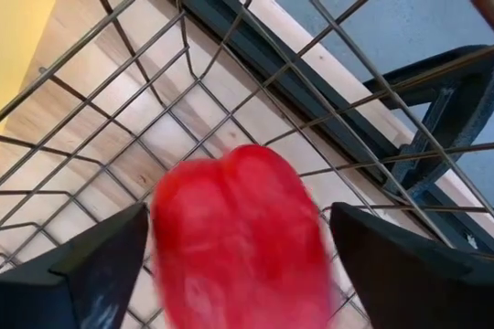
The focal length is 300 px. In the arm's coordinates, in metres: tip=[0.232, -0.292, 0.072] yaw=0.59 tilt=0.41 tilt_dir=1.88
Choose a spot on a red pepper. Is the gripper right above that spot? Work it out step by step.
Red pepper: at (235, 228)
Spot straight below the gripper: (241, 217)
Gap right in the image ≈ -0.007 m
Gap up in the image ≈ 0.001 m
Image right, in the arm's axes = (cos(yaw), sin(yaw)) = (cos(0.59), sin(0.59)) = (0.831, 0.556)
Image up, in the arm's axes = (-sin(yaw), cos(yaw)) = (-0.556, 0.831)
Move = gap right × image right + gap up × image up = -0.007 × (0.831, 0.556) + 0.001 × (-0.556, 0.831) = (-0.006, -0.003) m
Goal = tip + move = (0.232, -0.292) + (-0.006, -0.003) = (0.226, -0.295) m
Length of the move = √((-0.006)² + (-0.003)²) = 0.007 m
Lined up (within 0.02 m)? 0.007 < 0.02, so yes
